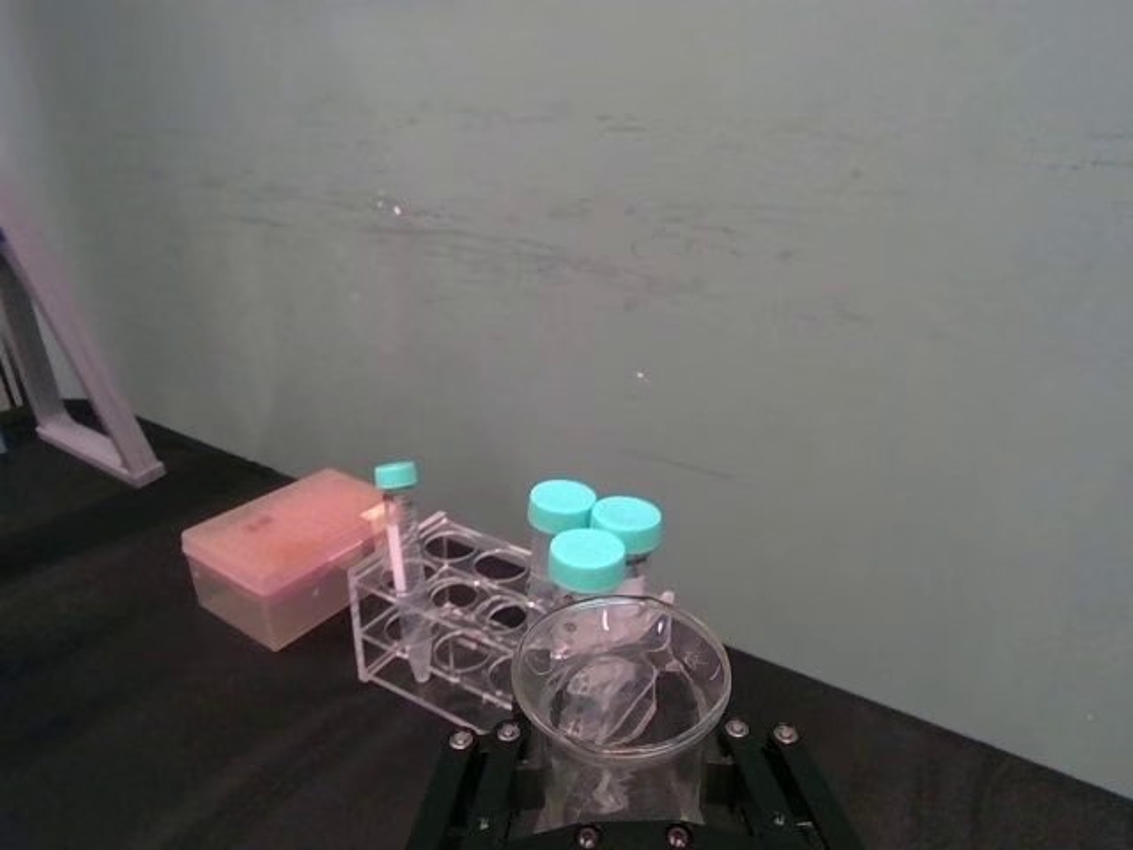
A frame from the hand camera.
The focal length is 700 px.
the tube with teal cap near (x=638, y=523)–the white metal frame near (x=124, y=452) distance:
46.6 centimeters.
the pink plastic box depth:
40.0 centimeters.
